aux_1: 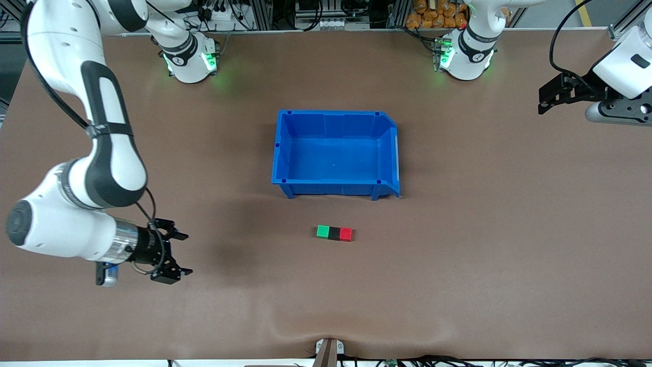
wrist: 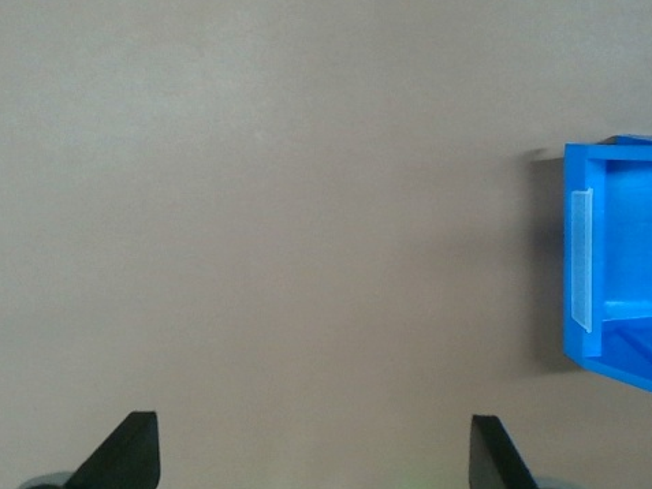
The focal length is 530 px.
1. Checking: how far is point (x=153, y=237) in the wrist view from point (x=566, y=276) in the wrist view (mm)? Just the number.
477
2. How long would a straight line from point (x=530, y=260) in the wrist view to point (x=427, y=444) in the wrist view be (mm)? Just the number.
270
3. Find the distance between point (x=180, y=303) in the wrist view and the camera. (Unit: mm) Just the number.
644
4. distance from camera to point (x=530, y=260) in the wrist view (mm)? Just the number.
604
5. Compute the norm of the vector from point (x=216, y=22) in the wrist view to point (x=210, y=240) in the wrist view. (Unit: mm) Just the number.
237
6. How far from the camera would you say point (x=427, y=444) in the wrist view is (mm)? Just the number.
669
